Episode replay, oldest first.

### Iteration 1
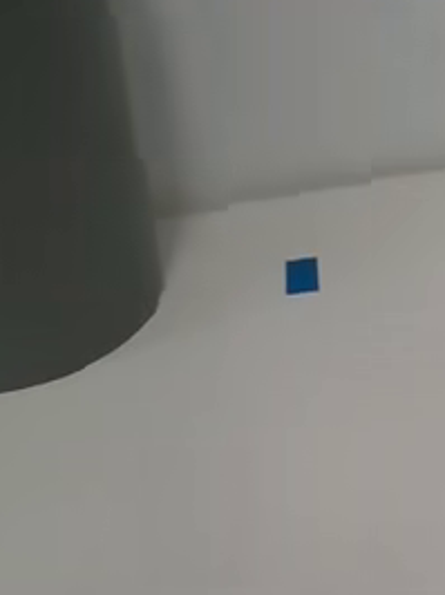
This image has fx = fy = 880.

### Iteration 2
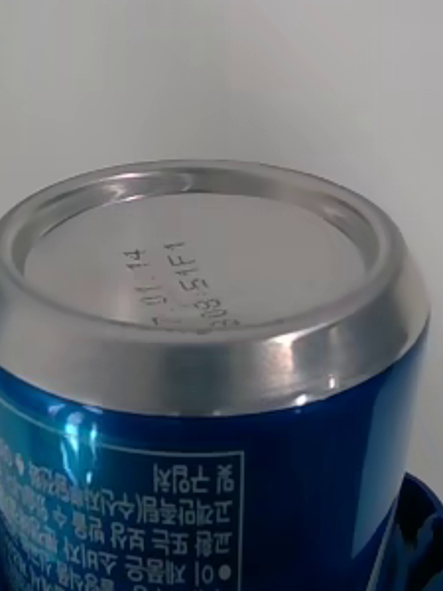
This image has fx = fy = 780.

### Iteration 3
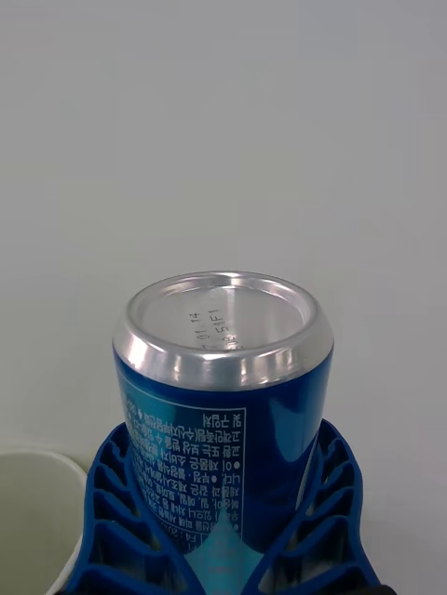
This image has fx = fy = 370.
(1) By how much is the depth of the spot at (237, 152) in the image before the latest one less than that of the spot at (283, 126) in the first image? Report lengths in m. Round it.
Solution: 0.31 m
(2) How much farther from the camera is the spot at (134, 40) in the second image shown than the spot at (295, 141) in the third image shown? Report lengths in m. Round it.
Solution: 0.06 m
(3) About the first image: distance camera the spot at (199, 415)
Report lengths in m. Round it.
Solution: 0.42 m
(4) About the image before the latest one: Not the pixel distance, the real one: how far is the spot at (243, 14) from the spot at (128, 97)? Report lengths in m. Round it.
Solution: 0.05 m
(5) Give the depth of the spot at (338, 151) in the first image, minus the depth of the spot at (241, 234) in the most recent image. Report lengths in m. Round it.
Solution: 0.34 m
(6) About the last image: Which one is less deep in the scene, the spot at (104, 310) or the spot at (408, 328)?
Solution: the spot at (408, 328)
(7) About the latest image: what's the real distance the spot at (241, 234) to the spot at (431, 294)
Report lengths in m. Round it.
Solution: 0.13 m
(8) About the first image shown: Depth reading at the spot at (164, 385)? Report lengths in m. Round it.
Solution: 0.45 m
